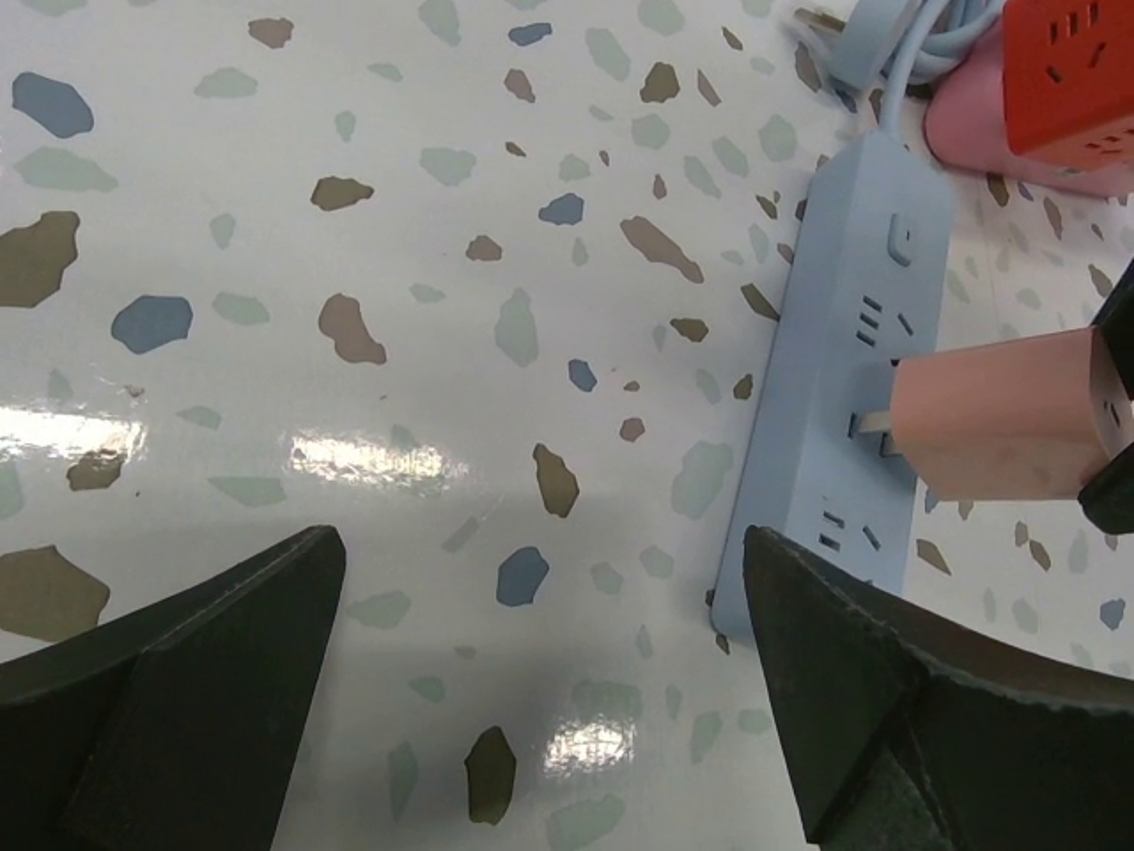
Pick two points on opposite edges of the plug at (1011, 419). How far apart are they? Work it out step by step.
Physical size ≈ 3.9 cm
Endpoints: (998, 342), (1025, 499)
Apparent size = √((1025 - 998)² + (499 - 342)²) = 159 px
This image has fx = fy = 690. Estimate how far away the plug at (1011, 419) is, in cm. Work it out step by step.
Distance from the camera = focal length · physical size / apparent size = 690 · 3.9 / 159 = 16.9 cm
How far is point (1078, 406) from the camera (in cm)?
14.2
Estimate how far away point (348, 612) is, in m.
0.151
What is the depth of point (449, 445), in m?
0.169
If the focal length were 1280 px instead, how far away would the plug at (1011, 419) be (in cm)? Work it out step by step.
Distance from the camera = focal length · physical size / apparent size = 1280 · 3.9 / 159 = 31.4 cm
